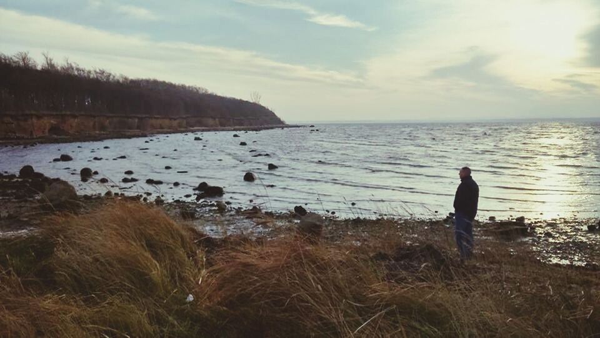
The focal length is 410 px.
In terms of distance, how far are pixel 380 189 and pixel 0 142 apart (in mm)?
45338

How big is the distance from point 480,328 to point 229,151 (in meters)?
39.7

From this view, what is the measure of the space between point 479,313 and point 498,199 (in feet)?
46.5

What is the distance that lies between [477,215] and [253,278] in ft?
36.8

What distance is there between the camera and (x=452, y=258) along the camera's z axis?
669 centimetres

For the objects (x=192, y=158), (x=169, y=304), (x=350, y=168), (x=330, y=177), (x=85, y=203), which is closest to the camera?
(x=169, y=304)

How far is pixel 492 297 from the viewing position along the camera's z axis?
3.81 metres

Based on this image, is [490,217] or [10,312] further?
[490,217]

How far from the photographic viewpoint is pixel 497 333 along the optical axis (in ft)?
10.3

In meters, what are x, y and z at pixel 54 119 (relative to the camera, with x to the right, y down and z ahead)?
(-36.51, -7.30, 61.06)

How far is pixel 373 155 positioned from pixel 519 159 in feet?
37.1

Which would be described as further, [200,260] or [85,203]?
[85,203]

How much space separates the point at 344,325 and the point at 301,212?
9.74 meters

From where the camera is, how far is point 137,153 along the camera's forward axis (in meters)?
37.2

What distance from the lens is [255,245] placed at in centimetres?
556

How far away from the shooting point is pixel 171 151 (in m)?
40.8

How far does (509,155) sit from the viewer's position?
114ft

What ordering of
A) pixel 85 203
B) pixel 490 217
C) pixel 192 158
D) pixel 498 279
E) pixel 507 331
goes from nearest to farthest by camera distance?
pixel 507 331
pixel 498 279
pixel 85 203
pixel 490 217
pixel 192 158

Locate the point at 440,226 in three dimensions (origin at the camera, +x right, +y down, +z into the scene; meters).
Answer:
(3.97, 1.61, 11.55)

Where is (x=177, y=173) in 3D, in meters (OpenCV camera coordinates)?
(-7.23, 0.28, 24.14)

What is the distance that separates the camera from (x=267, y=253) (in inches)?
177

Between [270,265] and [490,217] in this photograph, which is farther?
[490,217]

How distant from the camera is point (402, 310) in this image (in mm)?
3484
